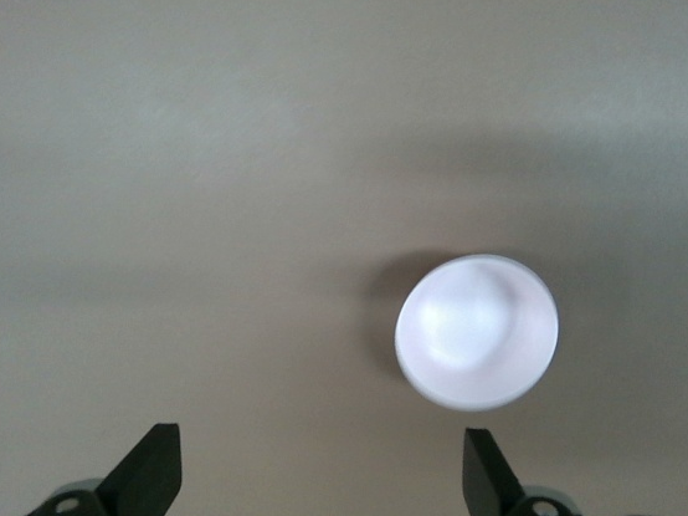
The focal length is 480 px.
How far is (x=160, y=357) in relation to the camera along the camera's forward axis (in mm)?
414

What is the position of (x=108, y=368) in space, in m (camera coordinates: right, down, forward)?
(-0.205, 0.097, 0.418)

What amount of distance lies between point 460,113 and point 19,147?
34.1 centimetres

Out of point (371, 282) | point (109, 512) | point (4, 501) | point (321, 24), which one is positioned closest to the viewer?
point (109, 512)

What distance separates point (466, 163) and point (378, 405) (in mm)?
217

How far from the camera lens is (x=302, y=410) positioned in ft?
1.38

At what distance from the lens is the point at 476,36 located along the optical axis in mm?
348

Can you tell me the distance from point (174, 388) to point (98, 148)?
0.21 m

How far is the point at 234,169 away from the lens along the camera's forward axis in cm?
37.6

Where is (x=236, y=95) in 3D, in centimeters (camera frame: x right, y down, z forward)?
(-8.0, -12.1, 36.4)

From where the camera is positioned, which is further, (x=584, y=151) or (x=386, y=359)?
(x=386, y=359)

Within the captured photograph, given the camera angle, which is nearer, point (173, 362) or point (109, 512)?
point (109, 512)

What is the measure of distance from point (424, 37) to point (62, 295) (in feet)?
1.16

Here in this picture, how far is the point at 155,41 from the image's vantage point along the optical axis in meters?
0.36

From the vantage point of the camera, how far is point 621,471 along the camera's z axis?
0.42m

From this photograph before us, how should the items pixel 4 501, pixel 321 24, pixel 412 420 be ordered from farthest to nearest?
pixel 4 501
pixel 412 420
pixel 321 24

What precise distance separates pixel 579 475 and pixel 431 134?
0.33 metres

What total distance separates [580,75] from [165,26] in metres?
0.30

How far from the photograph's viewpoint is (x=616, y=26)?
343 millimetres

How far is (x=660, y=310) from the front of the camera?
1.272 ft

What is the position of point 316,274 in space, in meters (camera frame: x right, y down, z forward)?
(-0.022, 0.013, 0.393)

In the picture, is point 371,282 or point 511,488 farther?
point 371,282

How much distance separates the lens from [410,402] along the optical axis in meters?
0.42
